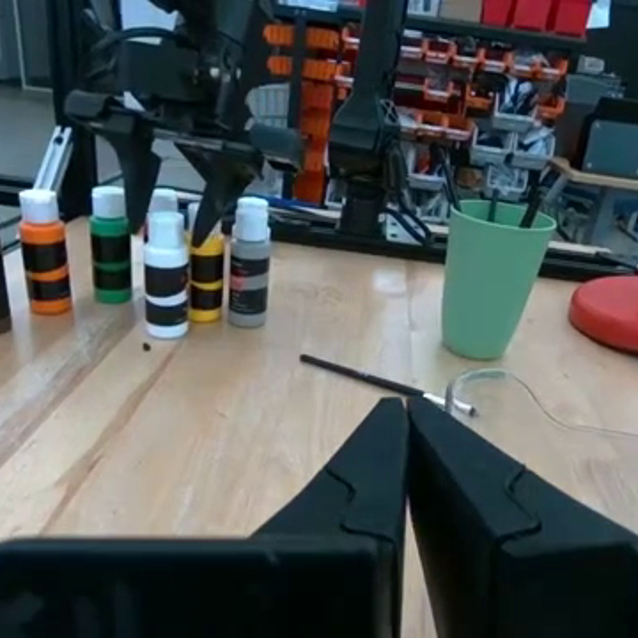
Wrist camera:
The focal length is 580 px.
### If the grey-labelled bottle at (250, 247) drifted to the left in the image and the green cup didn't move, would the two get closer horizontally?
no

### With a horizontal ruler's zero at the left edge of the photo, which has the smaller reading, the grey-labelled bottle at (250, 247) or the green cup?
the grey-labelled bottle

